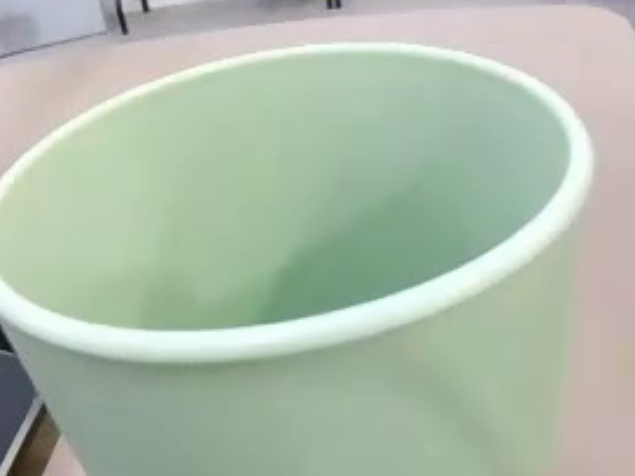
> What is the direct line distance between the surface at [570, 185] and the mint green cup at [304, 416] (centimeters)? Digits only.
4.4
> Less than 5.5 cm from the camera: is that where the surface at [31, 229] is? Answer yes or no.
no
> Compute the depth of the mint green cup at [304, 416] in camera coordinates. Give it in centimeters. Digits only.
8.6
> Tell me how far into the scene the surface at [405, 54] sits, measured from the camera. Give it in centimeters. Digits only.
14.3
